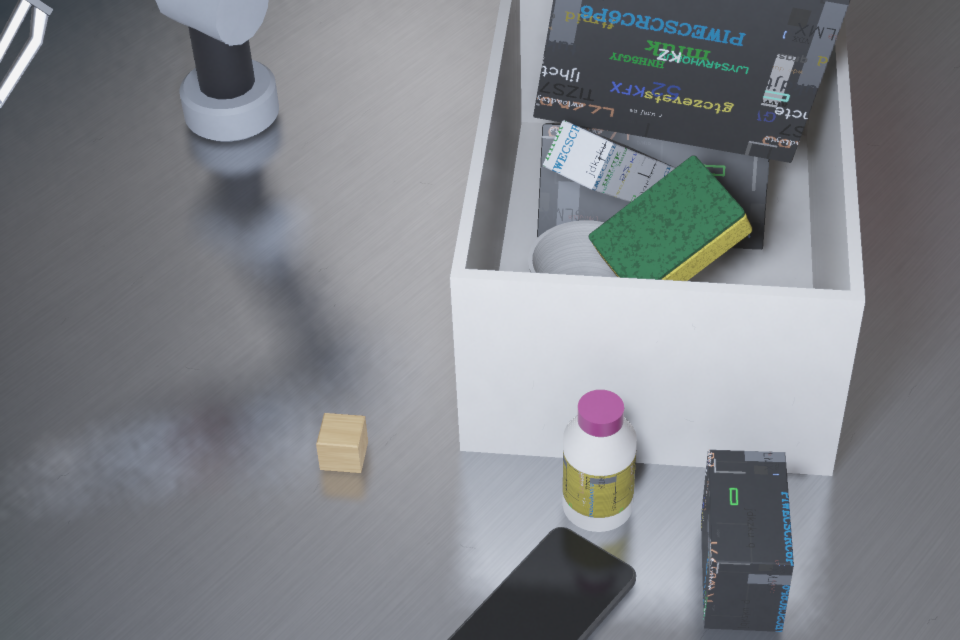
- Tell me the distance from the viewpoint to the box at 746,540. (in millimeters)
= 1024
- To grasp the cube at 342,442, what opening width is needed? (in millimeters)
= 35
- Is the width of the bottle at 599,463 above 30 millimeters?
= Yes.
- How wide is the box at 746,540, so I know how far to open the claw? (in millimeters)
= 57
